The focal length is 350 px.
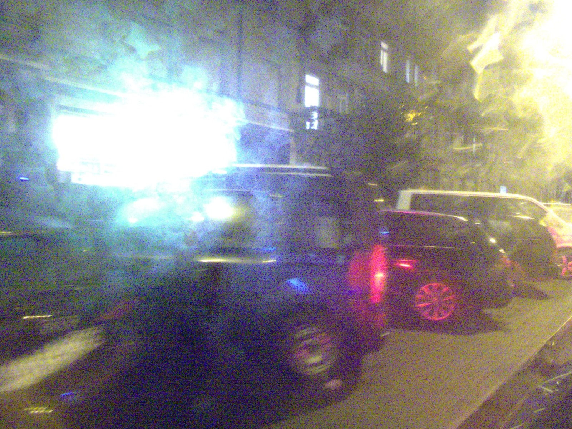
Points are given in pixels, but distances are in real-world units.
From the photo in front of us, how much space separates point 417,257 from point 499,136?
35.0 meters

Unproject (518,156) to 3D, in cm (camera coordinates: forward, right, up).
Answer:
(3898, 2446, 589)

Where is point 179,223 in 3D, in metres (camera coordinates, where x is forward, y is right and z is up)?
(3.28, -1.00, -0.08)

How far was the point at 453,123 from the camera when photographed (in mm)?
27776

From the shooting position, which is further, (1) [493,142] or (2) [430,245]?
(1) [493,142]

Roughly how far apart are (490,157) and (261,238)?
1365 inches

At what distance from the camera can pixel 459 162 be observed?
27.9 metres

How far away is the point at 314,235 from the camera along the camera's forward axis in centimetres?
339

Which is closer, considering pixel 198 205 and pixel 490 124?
pixel 198 205

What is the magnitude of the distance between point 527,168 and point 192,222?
4443 centimetres

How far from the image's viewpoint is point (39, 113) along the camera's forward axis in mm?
9125

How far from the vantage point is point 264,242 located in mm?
3249

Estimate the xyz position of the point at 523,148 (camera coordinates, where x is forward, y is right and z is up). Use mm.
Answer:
(39431, 25207, 6801)

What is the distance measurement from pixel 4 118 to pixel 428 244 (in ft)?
33.2

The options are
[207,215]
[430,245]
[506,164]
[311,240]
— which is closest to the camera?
[207,215]

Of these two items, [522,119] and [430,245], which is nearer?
[430,245]

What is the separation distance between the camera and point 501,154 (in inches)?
1367

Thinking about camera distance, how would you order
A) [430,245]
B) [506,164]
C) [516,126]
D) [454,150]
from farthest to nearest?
[516,126]
[506,164]
[454,150]
[430,245]

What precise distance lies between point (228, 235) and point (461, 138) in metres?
29.3

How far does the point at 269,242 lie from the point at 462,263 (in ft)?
9.81

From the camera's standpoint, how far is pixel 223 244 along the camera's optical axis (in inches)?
134

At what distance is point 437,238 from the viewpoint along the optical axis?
16.5 feet

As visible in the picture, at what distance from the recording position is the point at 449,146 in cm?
2771
